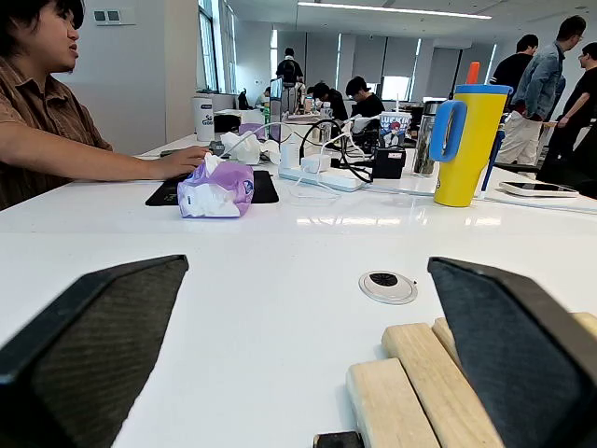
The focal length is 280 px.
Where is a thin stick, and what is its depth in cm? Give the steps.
Position in the image: (388, 411)
Edge pixels: (358, 422), (417, 397)
Size in the image = √((417 - 358)² + (422 - 397)²) = 64 px
Physical size ≈ 3.8 cm
Distance = focal length · physical size / size in the image = 280 · 3.8 / 64 = 16.6 cm
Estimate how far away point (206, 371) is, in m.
0.20
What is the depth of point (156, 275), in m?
0.08
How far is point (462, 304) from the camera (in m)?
0.08
